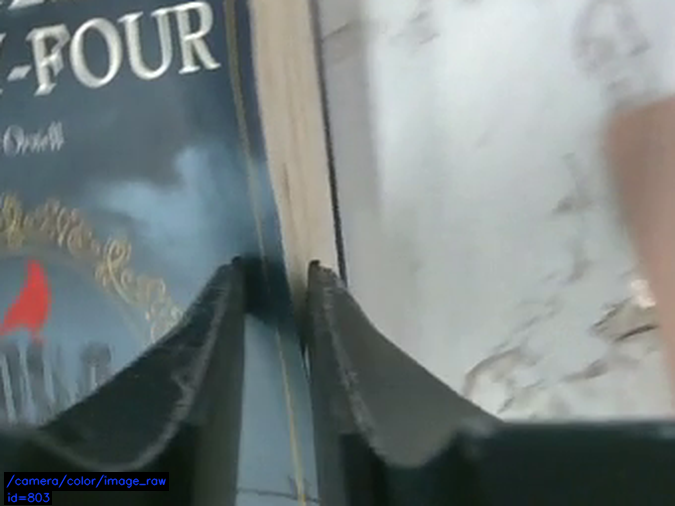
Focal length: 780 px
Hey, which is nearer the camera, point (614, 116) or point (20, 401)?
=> point (614, 116)
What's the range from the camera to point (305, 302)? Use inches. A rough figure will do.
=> 6 in
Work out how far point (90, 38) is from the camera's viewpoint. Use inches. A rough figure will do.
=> 6 in
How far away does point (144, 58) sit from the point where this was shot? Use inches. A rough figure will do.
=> 6 in
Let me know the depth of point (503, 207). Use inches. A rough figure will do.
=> 6 in
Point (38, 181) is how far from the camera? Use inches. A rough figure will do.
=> 7 in
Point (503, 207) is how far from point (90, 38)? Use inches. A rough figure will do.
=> 4 in
